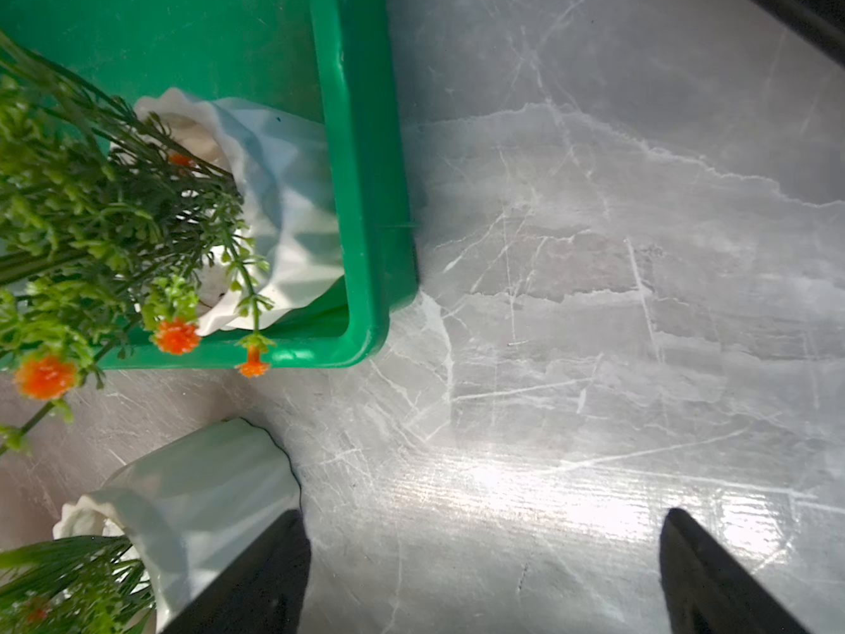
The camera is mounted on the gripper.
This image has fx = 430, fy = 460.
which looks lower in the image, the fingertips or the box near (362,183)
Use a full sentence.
In the image, the fingertips appear lower than the box near (362,183).
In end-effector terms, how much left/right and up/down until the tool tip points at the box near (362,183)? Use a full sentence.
Aligning the claw with the box near (362,183) in the gripper frame takes 4.4 cm to the left and 5.2 cm up.
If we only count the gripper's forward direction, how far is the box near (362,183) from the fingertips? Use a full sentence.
Depth-wise, along the approach, the box near (362,183) lies in front of the fingers by 8.9 cm.
